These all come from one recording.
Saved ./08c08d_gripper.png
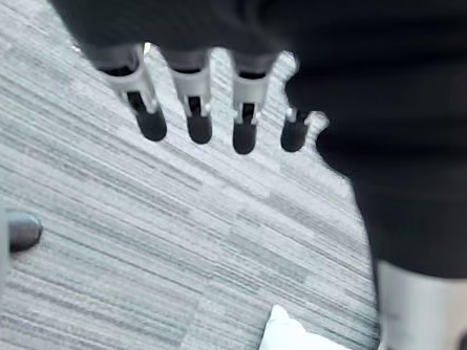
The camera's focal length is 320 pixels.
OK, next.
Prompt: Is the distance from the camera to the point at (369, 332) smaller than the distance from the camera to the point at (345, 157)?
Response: no

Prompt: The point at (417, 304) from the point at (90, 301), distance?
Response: 21.2 inches or so.

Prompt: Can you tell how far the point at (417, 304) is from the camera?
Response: That's 2.4 inches.

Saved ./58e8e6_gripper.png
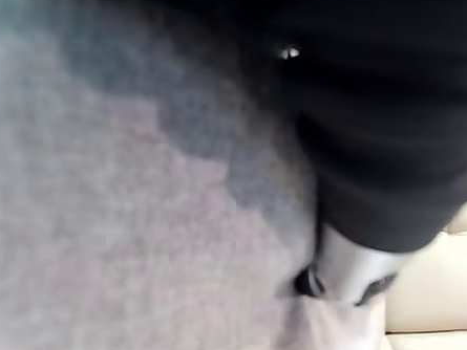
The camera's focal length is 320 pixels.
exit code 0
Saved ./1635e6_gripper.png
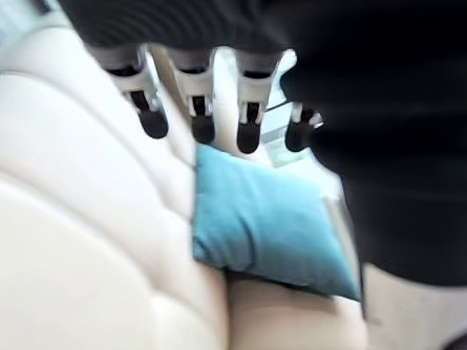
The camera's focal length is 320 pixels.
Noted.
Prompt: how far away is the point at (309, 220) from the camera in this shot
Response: Its depth is about 29.0 inches.

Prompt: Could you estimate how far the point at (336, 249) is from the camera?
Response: I'd say 27.8 inches.

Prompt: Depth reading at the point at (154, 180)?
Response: Close to 22.2 inches.

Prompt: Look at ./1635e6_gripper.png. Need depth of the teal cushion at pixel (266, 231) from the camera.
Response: It's 25.9 inches away.

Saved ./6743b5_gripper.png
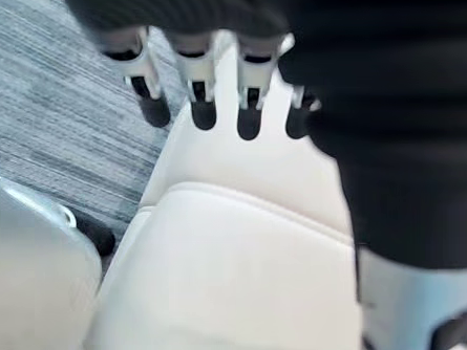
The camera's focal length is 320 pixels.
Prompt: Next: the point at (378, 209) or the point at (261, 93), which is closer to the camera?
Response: the point at (378, 209)

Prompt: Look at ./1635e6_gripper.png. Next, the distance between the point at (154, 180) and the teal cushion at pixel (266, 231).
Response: Close to 10.0 inches.

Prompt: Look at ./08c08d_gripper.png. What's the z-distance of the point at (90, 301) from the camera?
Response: Maybe 19.5 inches.

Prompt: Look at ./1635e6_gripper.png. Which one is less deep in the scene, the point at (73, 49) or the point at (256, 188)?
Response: The point at (73, 49) is nearer.

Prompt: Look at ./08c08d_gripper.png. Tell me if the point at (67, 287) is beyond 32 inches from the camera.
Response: no

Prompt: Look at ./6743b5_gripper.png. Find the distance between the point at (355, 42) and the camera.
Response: I'd say 1.8 inches.

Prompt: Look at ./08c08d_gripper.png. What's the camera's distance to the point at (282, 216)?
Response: Depth: 25.2 inches.

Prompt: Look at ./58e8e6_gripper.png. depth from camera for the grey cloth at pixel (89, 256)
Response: Approximately 3.3 inches.

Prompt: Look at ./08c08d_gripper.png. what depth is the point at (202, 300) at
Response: Looks like 21.6 inches.

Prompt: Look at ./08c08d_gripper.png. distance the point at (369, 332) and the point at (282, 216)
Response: Roughly 12.7 inches.

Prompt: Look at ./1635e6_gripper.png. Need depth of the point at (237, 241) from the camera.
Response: Depth: 24.3 inches.

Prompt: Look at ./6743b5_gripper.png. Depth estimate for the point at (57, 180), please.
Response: The depth is 21.8 inches.

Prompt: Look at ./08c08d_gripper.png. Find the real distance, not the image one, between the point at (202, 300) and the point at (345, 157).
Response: Close to 21.4 inches.

